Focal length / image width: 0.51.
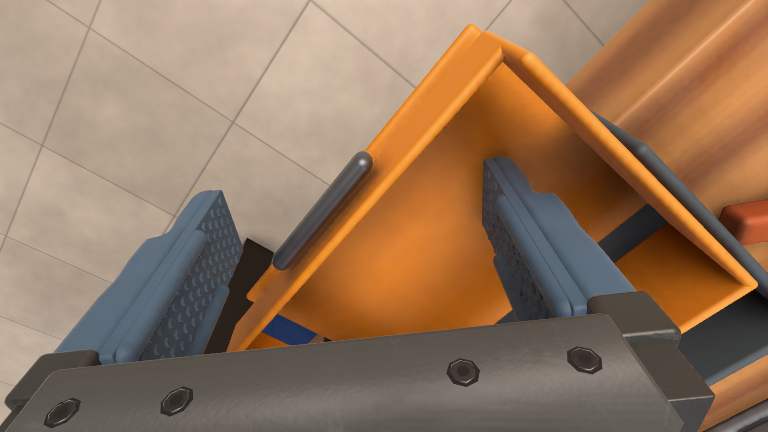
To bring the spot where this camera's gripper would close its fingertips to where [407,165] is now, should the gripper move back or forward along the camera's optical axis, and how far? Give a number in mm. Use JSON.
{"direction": "back", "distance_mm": 47}

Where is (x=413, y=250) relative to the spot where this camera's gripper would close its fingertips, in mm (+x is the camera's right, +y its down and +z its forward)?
(22, 18, 12)

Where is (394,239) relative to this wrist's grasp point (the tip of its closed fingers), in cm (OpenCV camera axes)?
(1.5, 1.3, 0.9)

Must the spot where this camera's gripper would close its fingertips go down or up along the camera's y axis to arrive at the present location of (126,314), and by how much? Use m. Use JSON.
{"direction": "down", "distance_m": 0.027}

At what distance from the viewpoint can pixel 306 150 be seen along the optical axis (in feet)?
2.992

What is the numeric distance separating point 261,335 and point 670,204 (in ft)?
0.479

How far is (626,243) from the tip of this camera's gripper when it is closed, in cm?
11.8

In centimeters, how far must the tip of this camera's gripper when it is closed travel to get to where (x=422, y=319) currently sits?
6.7

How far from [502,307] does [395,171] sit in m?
0.107

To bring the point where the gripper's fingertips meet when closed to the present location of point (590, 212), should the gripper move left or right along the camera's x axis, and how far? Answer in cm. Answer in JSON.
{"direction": "right", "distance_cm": 9.2}

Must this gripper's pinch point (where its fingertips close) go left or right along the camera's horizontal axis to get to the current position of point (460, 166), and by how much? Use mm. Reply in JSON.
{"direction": "right", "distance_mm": 38}

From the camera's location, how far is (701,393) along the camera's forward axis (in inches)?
2.49

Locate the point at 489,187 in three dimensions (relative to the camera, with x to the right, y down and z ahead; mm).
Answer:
(36, -10, 139)

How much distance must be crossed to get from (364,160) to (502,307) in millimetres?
110

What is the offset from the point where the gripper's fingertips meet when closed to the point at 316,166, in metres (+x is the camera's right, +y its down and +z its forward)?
(-0.146, -0.111, 0.780)

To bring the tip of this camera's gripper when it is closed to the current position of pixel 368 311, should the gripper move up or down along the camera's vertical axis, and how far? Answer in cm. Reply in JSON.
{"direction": "down", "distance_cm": 4.7}

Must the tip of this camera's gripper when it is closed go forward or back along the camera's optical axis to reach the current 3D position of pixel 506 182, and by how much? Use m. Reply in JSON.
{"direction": "back", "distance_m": 0.026}

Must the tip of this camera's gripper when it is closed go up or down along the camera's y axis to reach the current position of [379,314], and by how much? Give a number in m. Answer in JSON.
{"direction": "down", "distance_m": 0.048}

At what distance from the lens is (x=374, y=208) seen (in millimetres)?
154

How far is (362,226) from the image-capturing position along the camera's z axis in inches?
6.22
